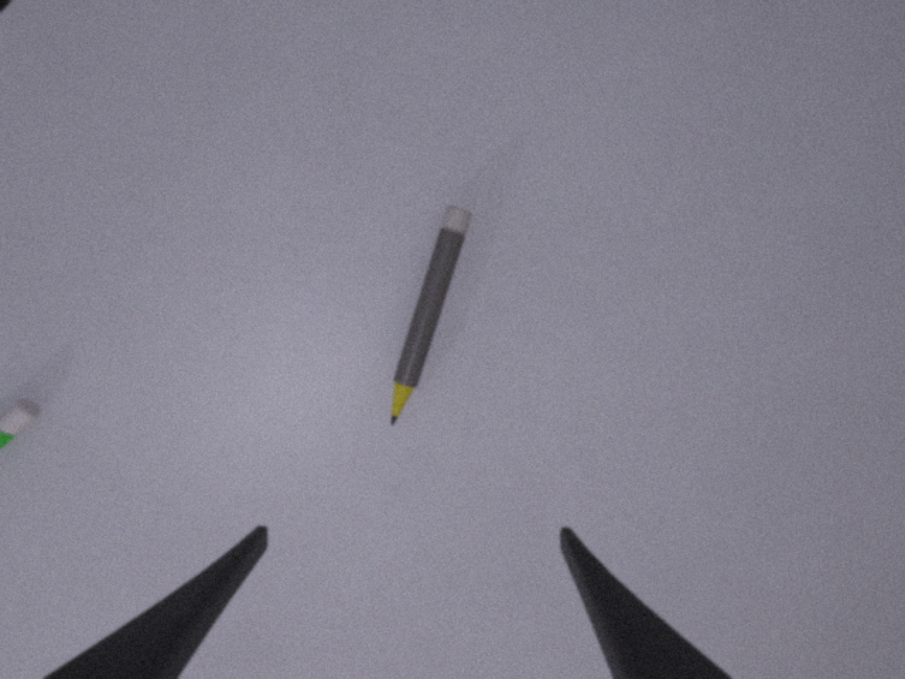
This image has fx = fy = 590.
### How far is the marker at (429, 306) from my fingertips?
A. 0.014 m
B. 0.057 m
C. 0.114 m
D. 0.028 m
C.

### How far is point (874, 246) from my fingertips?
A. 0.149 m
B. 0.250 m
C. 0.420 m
B.

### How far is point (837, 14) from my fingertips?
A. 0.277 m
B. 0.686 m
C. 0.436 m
A.

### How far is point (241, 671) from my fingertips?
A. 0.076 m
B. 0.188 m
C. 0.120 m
B.

